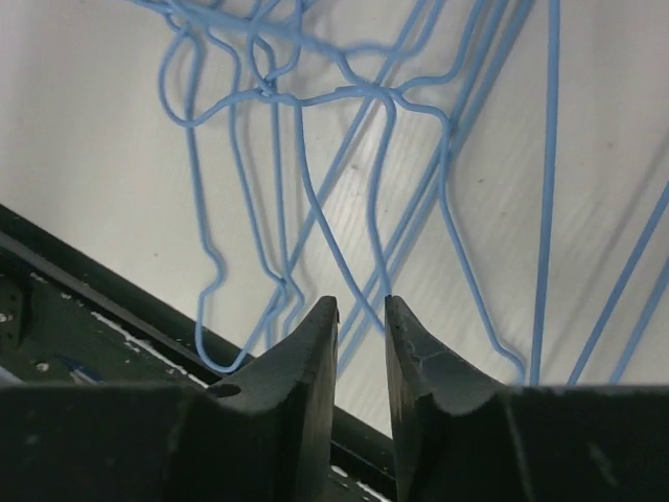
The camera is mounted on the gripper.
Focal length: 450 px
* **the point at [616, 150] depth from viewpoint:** 7.9 in
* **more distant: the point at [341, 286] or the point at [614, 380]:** the point at [341, 286]
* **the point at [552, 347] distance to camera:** 9.2 in
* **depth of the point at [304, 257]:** 11.1 in
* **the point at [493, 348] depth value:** 9.7 in
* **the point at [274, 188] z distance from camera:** 11.0 in
